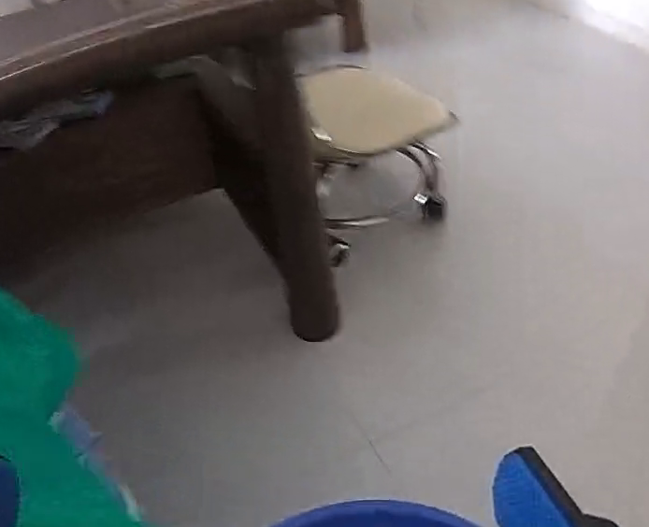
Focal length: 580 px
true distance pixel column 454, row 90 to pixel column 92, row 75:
118.9 centimeters.
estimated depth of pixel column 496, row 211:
106.5 centimeters.
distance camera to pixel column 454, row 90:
149.5 centimeters.
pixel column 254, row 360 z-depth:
81.2 centimeters.
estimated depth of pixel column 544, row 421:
70.8 centimeters.
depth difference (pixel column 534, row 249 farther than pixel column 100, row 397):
21.0 centimeters.
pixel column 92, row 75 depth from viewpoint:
49.6 centimeters.
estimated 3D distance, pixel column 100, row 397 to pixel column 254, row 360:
23.2 centimeters.
